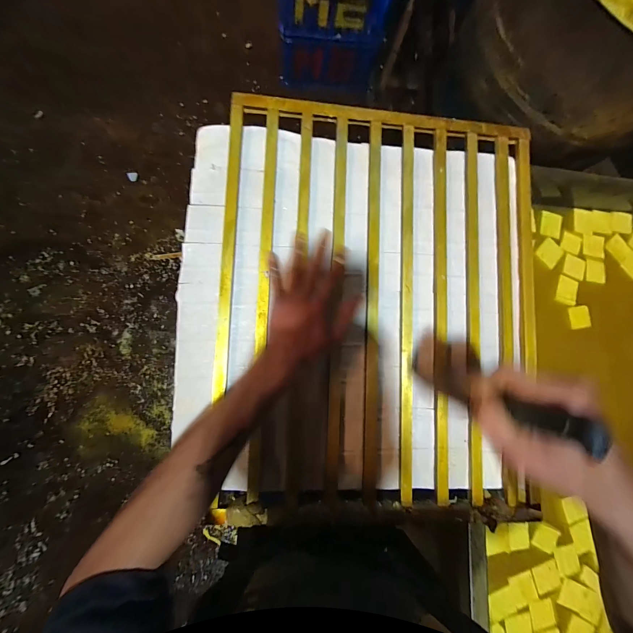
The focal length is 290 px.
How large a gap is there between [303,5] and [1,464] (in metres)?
2.17

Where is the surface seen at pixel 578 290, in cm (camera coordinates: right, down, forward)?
(58.5, -5.7, 64.8)

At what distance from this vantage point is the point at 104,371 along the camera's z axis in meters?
1.25

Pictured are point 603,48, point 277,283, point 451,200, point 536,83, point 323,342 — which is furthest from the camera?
point 536,83

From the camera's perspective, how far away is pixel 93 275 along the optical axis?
4.256ft

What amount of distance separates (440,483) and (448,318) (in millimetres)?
231

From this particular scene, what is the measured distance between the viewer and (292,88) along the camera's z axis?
1.52 meters

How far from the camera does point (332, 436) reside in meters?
0.40

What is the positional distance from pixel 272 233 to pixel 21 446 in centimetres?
146.9

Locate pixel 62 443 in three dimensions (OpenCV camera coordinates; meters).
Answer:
(-1.030, 0.515, 1.175)

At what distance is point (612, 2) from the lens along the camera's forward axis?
1.697 ft

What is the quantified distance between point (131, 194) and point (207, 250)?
1.26 m

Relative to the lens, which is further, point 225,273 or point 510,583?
point 510,583

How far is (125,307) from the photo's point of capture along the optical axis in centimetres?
128.3

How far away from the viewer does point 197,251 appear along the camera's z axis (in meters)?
0.41

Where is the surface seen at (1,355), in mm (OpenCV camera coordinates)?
(-1242, 153, 1142)

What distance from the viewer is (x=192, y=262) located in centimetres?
41.0

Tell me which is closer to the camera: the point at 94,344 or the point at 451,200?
the point at 451,200

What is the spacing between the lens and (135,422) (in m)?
1.26

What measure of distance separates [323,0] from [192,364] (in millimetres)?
1507

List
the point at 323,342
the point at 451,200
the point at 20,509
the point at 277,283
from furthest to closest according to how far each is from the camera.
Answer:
the point at 20,509 → the point at 451,200 → the point at 277,283 → the point at 323,342

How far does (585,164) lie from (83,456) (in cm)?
194.3

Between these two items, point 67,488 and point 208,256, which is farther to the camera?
point 67,488
